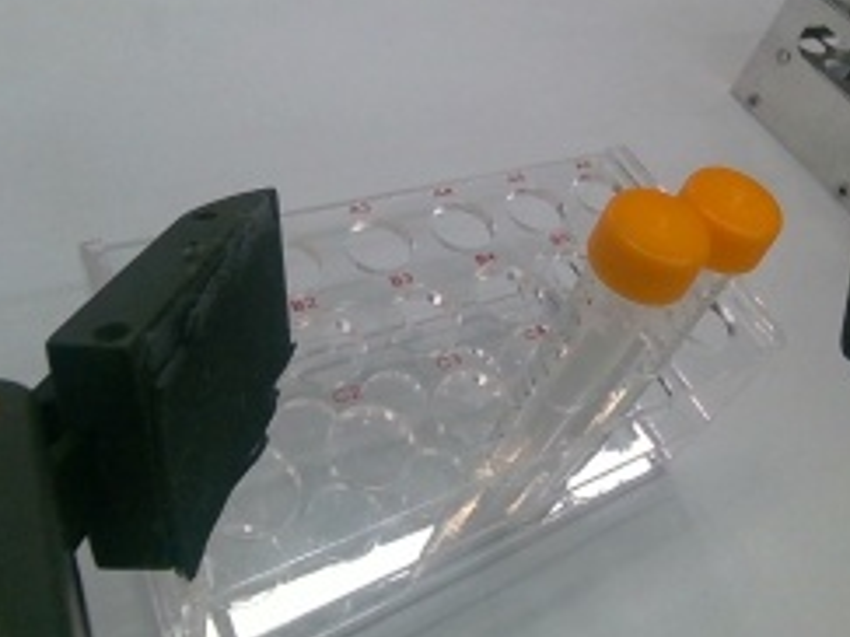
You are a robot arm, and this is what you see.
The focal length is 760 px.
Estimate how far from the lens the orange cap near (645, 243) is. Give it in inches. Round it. 5 in
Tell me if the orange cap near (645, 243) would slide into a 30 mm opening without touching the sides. Yes
